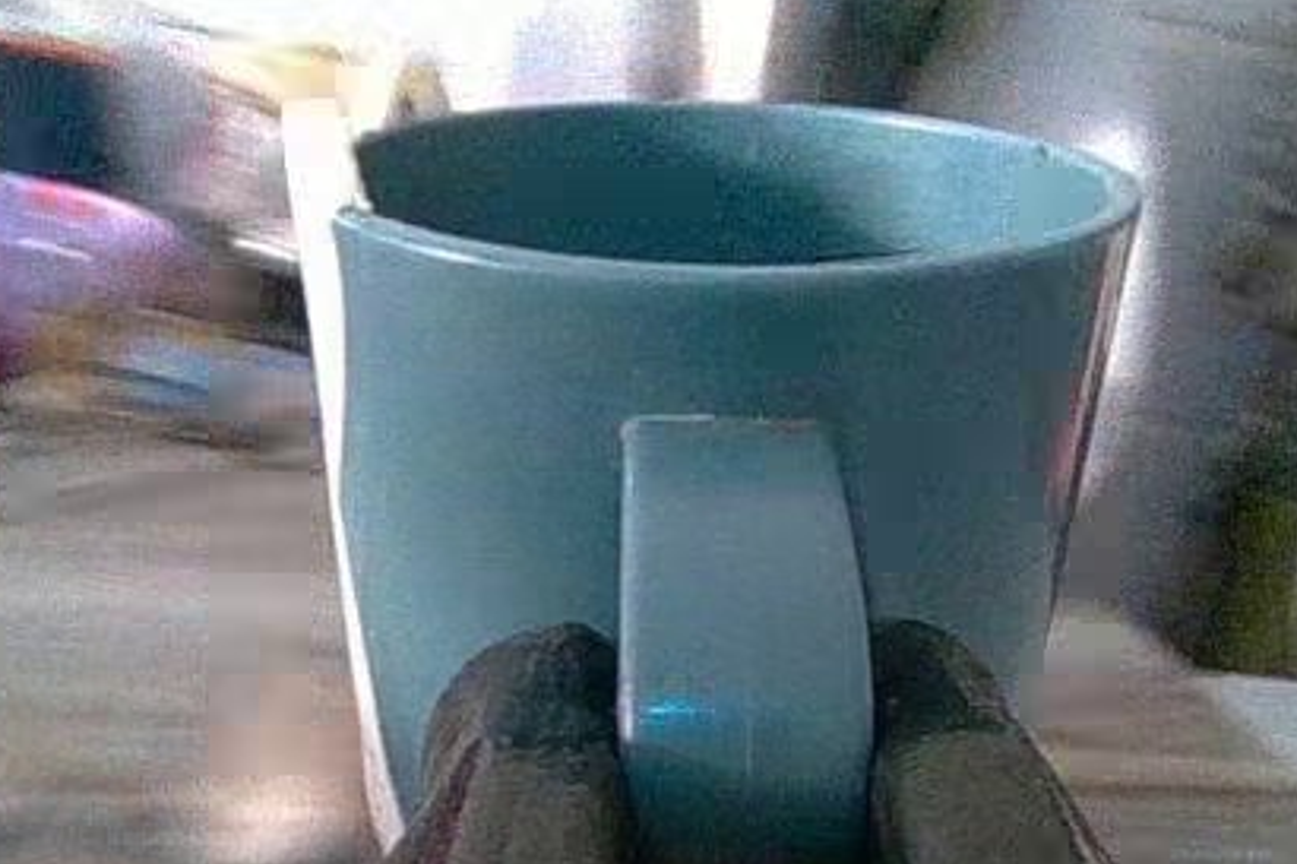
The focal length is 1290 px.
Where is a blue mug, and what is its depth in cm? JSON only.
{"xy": [722, 387], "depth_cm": 9.0}
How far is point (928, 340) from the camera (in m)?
0.092
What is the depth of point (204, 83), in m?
0.665
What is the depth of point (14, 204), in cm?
61.5
